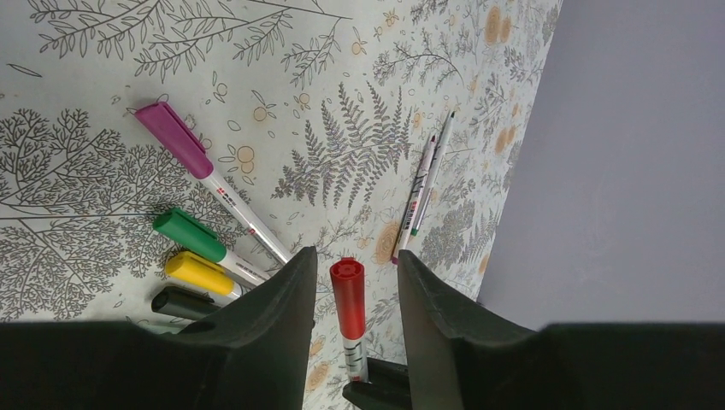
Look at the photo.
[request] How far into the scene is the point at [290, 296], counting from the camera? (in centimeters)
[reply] 9.3 cm
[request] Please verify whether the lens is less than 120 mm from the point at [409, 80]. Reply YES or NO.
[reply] NO
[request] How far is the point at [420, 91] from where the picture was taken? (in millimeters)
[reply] 329 mm
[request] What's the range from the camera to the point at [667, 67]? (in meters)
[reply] 0.538 m
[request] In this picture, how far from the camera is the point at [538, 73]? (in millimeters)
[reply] 581 mm
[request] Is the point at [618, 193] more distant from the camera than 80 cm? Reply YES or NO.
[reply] NO
